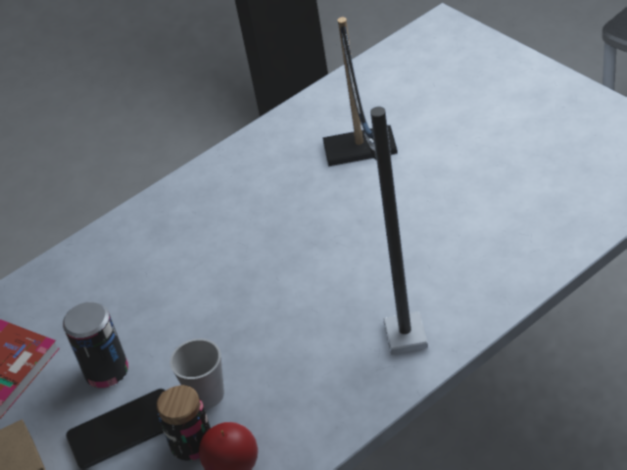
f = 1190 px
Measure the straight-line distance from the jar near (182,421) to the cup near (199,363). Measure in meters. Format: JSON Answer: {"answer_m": 0.15}
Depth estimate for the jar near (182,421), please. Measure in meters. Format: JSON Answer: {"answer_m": 1.54}
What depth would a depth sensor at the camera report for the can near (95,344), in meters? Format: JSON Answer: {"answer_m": 1.65}
